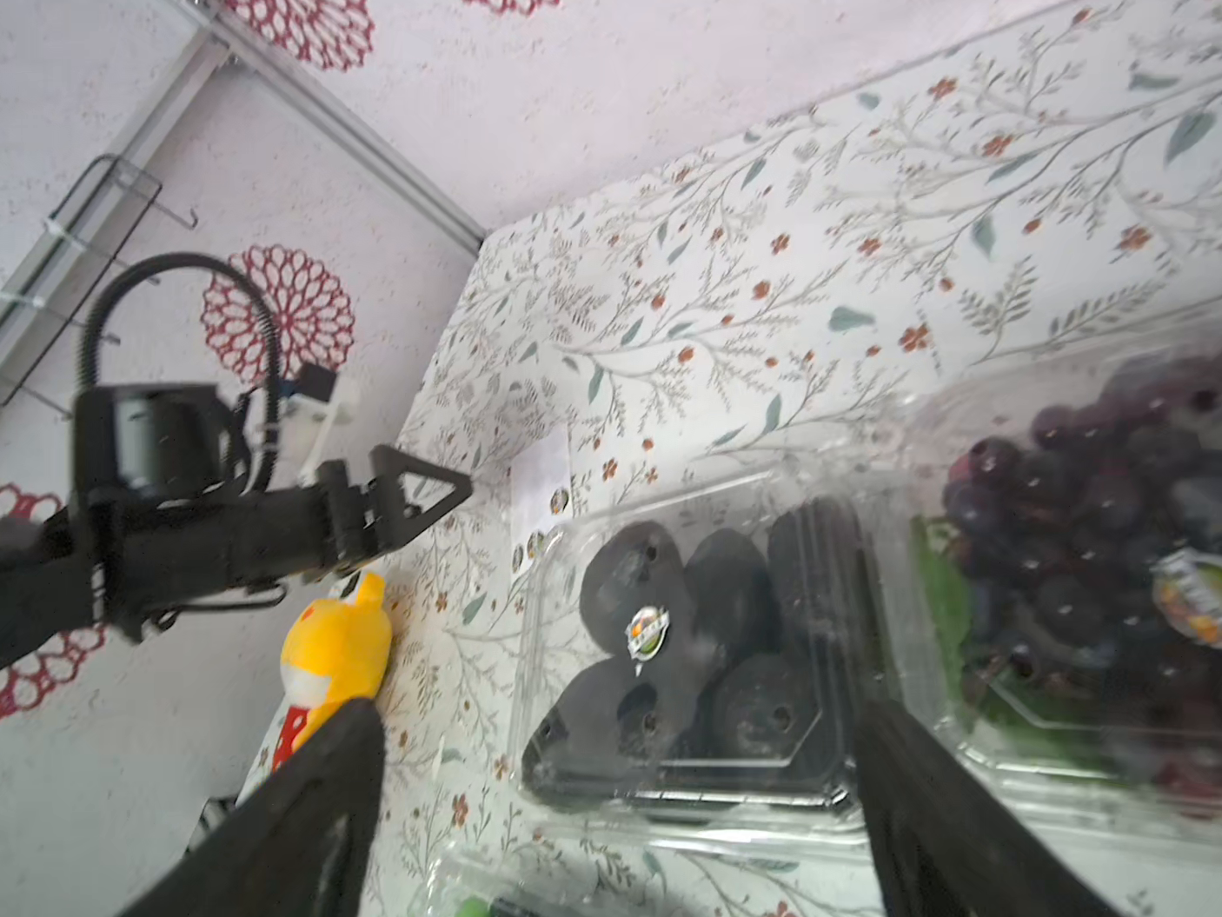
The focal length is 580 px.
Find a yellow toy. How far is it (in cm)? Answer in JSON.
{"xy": [335, 654], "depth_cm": 49.3}
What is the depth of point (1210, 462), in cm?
18.2
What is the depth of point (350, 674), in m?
0.499
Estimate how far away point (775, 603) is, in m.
0.267
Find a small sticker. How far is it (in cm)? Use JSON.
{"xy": [1210, 593], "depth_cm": 16.1}
